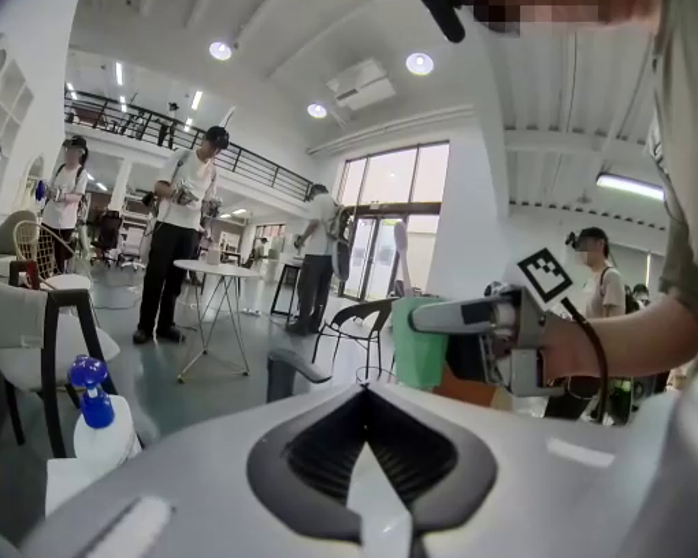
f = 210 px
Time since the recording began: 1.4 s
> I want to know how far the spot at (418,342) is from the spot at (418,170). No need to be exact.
Going straight from the spot at (418,342) to the spot at (418,170) covers 17 feet.
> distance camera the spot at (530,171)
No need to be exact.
Along the camera's viewing axis, the spot at (530,171) is 6 feet out.
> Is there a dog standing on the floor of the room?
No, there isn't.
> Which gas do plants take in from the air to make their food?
Plants take in carbon dioxide to make their food.
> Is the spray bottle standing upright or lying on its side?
The spray bottle is standing upright.
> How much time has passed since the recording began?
1.4 s
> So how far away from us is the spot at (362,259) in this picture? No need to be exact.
From where the picture was taken, the spot at (362,259) is about 17 feet away.
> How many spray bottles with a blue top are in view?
There is one spray bottle with a blue top.
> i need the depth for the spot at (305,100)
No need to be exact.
In camera coordinates, the spot at (305,100) has a depth of 15 feet.
